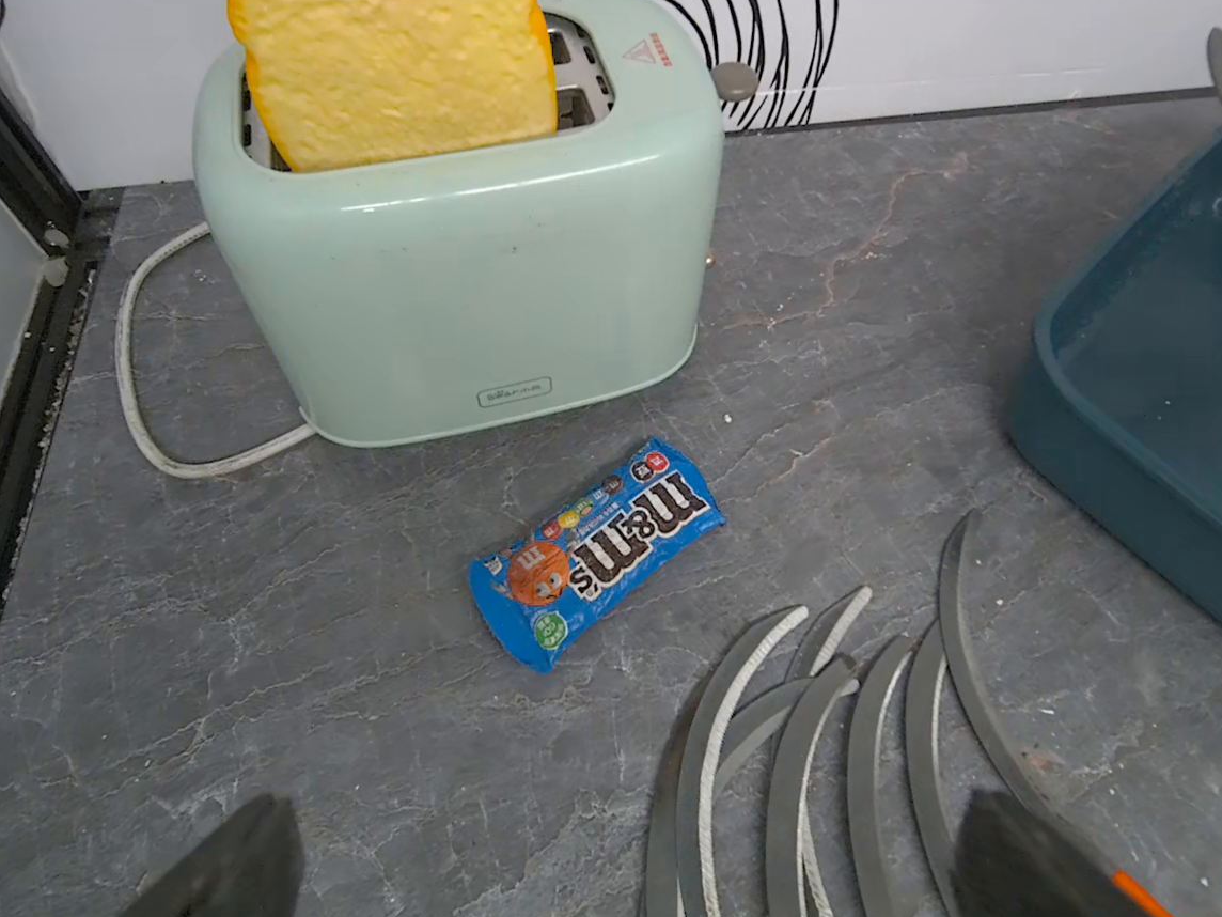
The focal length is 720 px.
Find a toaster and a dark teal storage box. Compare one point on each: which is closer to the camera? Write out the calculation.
Toaster: pixel (478, 288), depth ≈ 30.8 cm
Dark teal storage box: pixel (1211, 417), depth ≈ 42.2 cm
Comparison: 30.8 < 42.2
Closer to the camera: toaster
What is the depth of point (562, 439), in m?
0.405
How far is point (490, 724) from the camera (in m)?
0.327
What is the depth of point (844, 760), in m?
0.325
